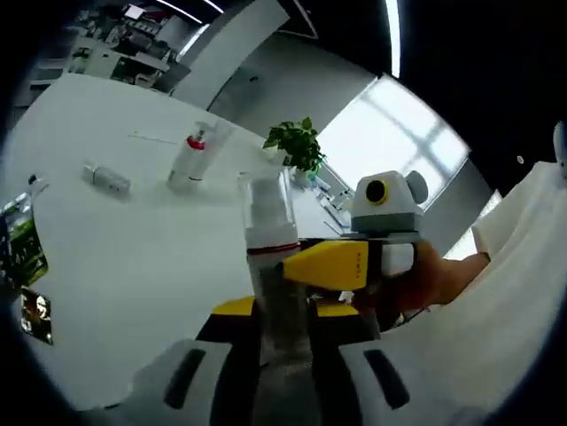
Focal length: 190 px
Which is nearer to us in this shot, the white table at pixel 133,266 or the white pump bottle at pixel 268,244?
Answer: white pump bottle
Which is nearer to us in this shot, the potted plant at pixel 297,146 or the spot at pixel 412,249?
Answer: spot at pixel 412,249
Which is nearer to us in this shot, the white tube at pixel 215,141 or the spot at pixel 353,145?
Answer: white tube at pixel 215,141
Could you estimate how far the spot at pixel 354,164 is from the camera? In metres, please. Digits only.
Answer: 2.35
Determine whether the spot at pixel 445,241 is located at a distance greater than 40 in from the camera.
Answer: yes
